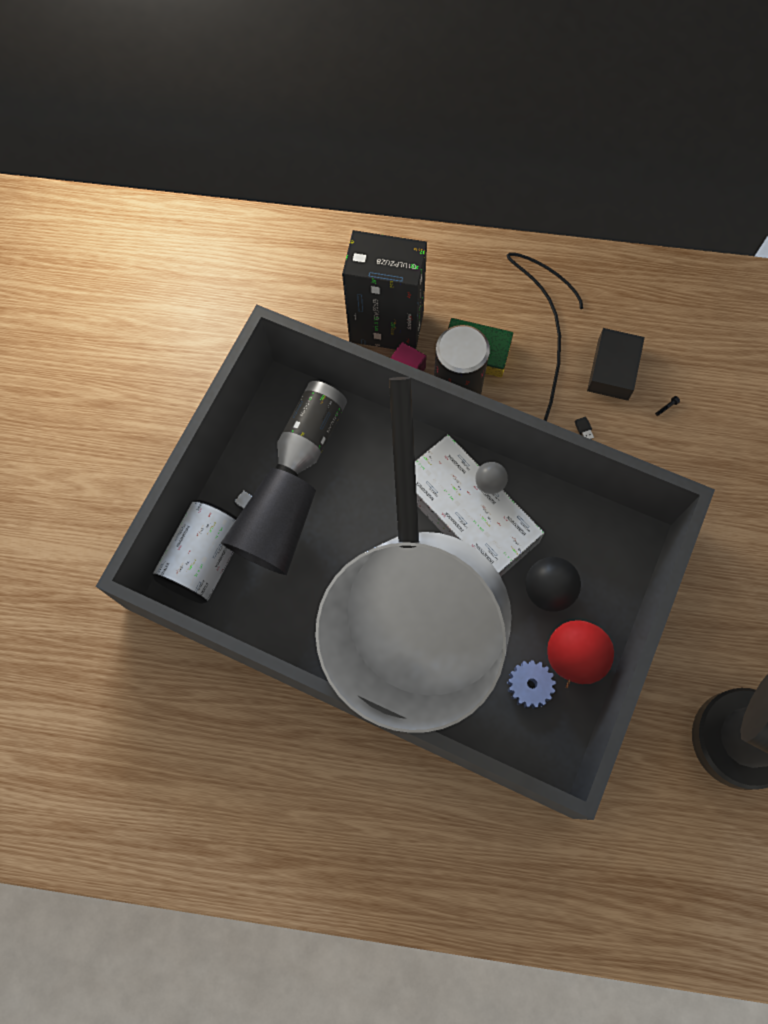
[INFO] distance between the USB stick @ (584, 427) and pixel (357, 520): 326 mm
[INFO] the can @ (196, 552) to the box @ (384, 289) dist: 393 mm
[INFO] the can @ (196, 552) range from camera: 1075 mm
[INFO] camera-to-box @ (384, 289) distance: 1100 mm
[INFO] the USB stick @ (584, 427) depth value: 1191 mm
